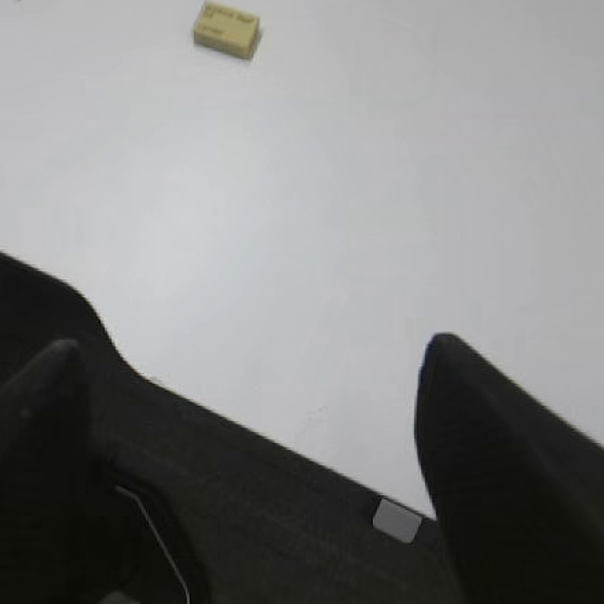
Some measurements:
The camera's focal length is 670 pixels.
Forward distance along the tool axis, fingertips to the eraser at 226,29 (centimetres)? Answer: 27.5
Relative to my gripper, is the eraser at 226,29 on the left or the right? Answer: left
